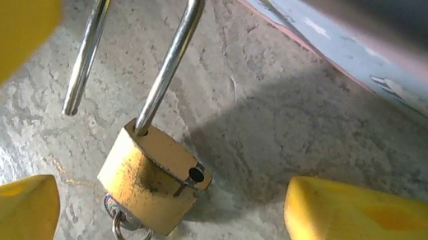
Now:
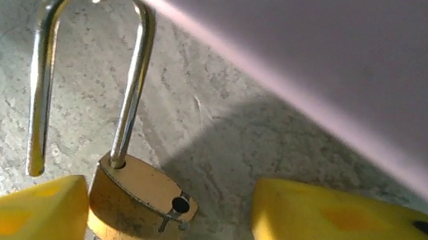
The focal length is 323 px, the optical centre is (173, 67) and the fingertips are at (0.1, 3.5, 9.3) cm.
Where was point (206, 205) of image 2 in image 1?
[234, 182]
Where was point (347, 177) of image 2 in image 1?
[379, 162]
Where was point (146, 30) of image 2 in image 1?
out of view
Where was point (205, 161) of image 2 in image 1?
[236, 139]
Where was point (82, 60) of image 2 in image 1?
[125, 38]
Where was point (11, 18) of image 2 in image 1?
out of view
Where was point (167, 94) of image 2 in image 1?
[204, 73]
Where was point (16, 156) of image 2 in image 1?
[55, 126]
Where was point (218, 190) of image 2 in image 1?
[248, 168]
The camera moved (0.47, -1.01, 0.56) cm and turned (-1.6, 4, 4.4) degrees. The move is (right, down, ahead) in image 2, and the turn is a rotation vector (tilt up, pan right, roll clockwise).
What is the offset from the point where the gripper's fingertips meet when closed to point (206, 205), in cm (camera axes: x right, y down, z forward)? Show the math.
Same point in image 1: (234, 182)
Lens distortion: small
Without the rotation = (234, 182) rotated by (1.6, -4, -4.4) degrees = (219, 167)
Shift in y = 167 - 205 = -38 px
Pixels from centre = 167 - 67 = 100 px
Depth = (focal length · move down - pixels from centre · move ahead) / shift = (323 · (-1.01) - 100 · 0.56) / (-38) = (-326.23 - 56) / (-38) = -382.23 / (-38) = 10.1 cm
Right of the camera = (x - centre x) · depth / focal length = (206 - 173) · 10.1 / 323 = 1.0 cm
Down from the camera = (y - centre y) · depth / focal length = (205 - 67) · 10.1 / 323 = 4.3 cm
Offset = (right, down, depth) - fingertips = (1.0, 4.3, 10.1) - (0.1, 3.5, 9.3) = (0.9, 0.8, 0.8) cm
Would closing now pinch that exact spot? maybe
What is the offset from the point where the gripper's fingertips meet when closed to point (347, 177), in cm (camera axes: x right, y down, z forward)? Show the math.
Same point in image 1: (379, 162)
Lens distortion: small
Without the rotation = (379, 162) rotated by (1.6, -4, -4.4) degrees = (353, 134)
Shift in y = 134 - 177 = -43 px
Pixels from centre = 134 - 67 = 67 px
Depth = (focal length · move down - pixels from centre · move ahead) / shift = (323 · (-1.01) - 67 · 0.56) / (-43) = (-326.23 - 37.52) / (-43) = -363.75 / (-43) = 8.5 cm
Right of the camera = (x - centre x) · depth / focal length = (347 - 173) · 8.5 / 323 = 4.6 cm
Down from the camera = (y - centre y) · depth / focal length = (177 - 67) · 8.5 / 323 = 2.9 cm
Offset = (right, down, depth) - fingertips = (4.6, 2.9, 8.5) - (0.1, 3.5, 9.3) = (4.5, -0.6, -0.8) cm
Would closing now pinch that exact spot? maybe
